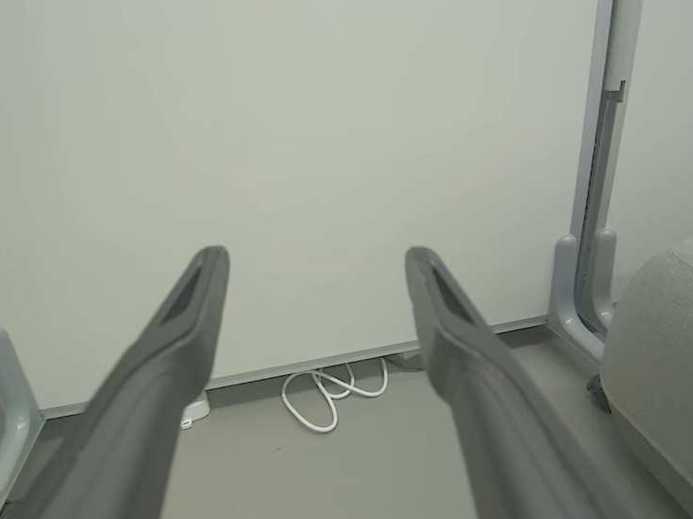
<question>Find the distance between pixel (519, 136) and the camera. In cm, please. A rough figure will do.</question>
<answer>74 centimeters</answer>
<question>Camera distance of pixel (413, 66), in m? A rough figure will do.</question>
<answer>0.66 meters</answer>
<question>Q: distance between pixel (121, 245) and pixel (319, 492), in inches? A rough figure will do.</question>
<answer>18 inches</answer>
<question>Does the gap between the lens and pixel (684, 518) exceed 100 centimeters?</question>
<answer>No</answer>
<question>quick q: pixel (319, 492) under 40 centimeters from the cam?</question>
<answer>No</answer>
